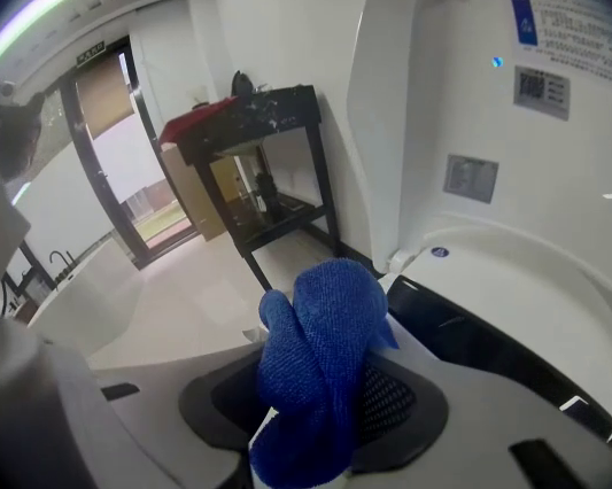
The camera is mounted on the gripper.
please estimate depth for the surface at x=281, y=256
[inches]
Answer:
50.6 in.
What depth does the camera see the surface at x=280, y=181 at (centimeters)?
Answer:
128.1 cm.
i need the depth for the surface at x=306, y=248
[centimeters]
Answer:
128.8 cm.
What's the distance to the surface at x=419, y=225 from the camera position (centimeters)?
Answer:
18.1 cm.
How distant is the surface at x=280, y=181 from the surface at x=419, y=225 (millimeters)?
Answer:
1234 mm.
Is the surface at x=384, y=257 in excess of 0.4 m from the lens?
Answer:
Nope.
